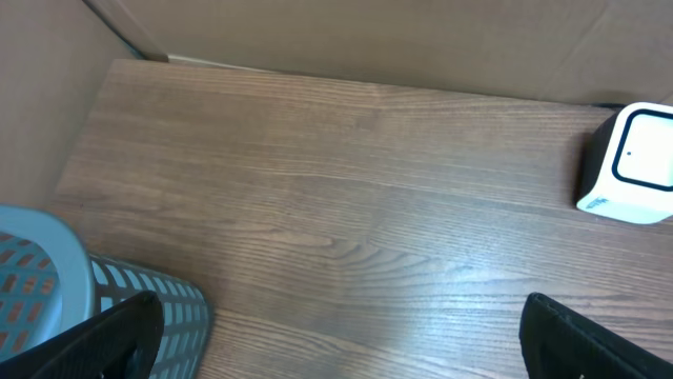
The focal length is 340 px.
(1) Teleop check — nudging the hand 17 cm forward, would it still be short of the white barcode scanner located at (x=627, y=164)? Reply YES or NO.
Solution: YES
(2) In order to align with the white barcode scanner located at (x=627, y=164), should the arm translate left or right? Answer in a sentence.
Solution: The side of the gripper that the white barcode scanner located at (x=627, y=164) is on is the right.
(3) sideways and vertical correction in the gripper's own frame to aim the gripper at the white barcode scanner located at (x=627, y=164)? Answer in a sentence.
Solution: To line the gripper up with the white barcode scanner located at (x=627, y=164) in its own frame, it should move 33.3 cm to the right and 7.2 cm down.
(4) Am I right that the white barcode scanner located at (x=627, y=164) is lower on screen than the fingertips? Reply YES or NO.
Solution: NO.
